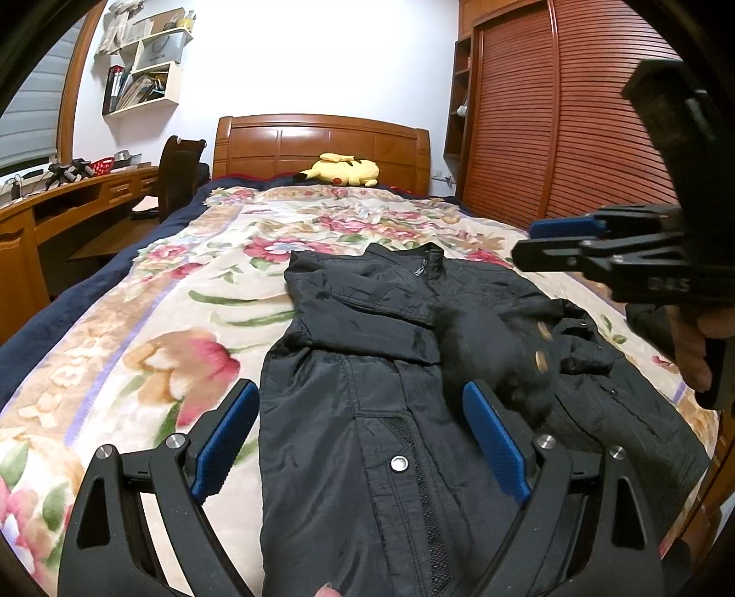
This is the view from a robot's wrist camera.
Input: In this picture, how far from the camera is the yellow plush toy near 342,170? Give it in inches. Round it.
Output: The camera is 56 inches from the yellow plush toy near 342,170.
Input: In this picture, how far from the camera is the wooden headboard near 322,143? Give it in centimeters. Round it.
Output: It's about 149 centimeters away.
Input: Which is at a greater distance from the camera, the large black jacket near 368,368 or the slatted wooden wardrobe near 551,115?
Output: That's the slatted wooden wardrobe.
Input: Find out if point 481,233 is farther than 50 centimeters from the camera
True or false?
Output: true
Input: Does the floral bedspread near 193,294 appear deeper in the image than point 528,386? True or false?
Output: true
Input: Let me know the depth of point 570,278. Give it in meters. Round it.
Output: Close to 0.60 meters.
